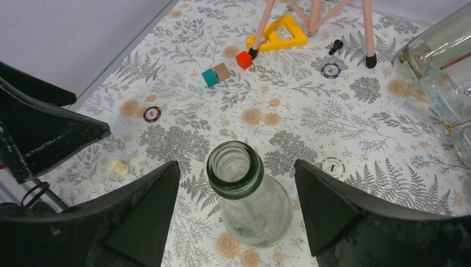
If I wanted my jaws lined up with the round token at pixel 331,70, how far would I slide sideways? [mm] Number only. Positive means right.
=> +193
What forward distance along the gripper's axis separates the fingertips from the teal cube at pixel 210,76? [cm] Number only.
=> 34.1
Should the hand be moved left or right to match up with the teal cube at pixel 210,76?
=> left
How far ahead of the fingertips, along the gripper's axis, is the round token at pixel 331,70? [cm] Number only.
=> 33.9
